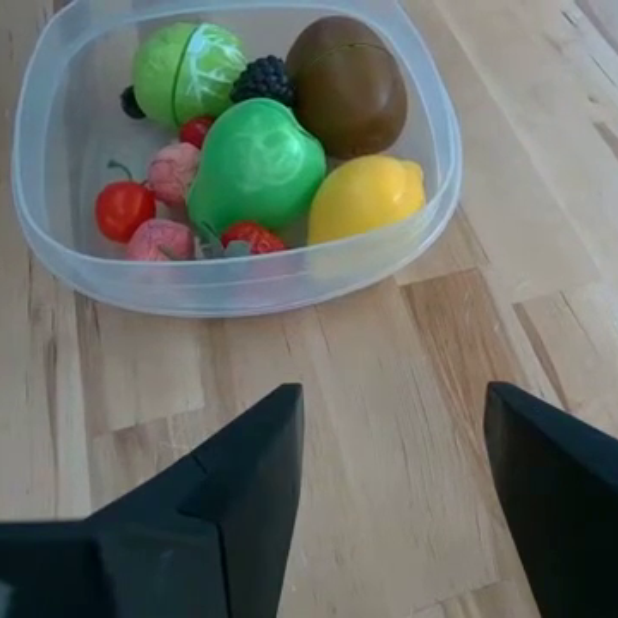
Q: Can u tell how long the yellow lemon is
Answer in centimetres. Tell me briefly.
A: Around 4.4 centimetres, longest side.
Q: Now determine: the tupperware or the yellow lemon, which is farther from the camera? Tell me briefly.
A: The tupperware is more distant.
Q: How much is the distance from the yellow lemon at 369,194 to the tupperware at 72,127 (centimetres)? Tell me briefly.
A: Around 16.7 centimetres.
